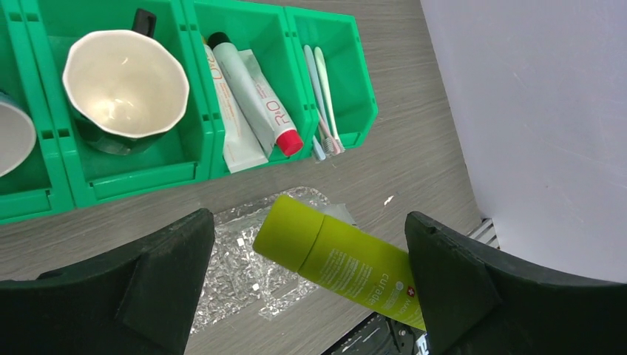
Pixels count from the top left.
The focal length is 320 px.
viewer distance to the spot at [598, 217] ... 595 millimetres.
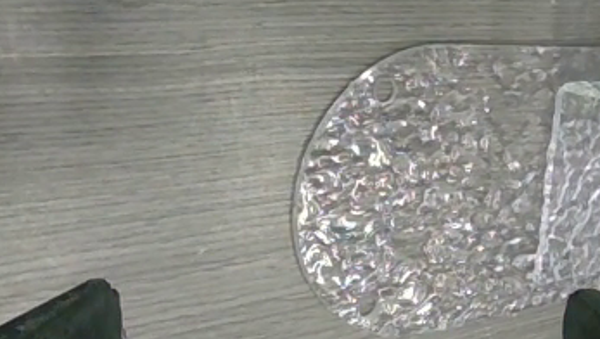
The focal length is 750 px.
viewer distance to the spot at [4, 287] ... 227 millimetres.
